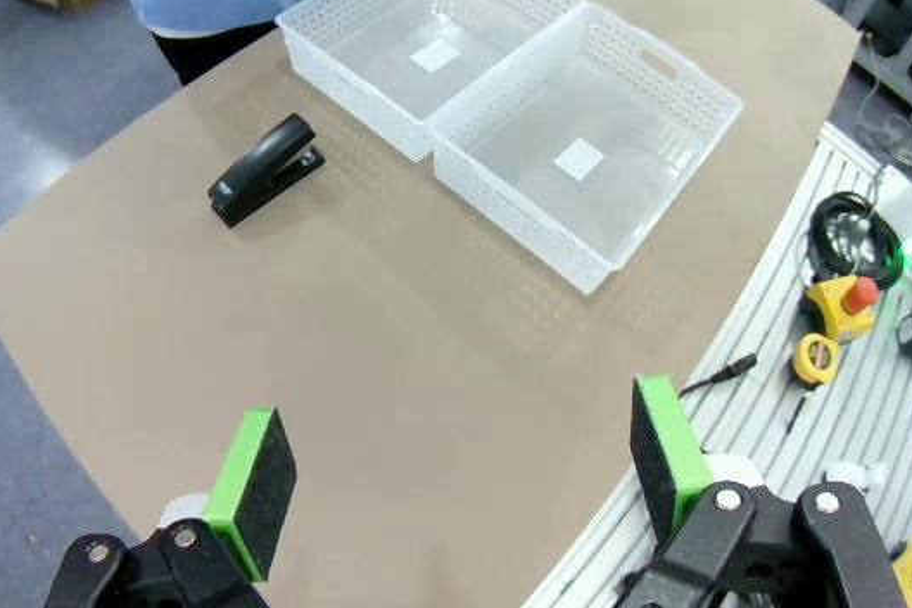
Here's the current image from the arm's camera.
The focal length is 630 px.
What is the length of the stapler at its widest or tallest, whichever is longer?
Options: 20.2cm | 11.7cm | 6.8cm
11.7cm
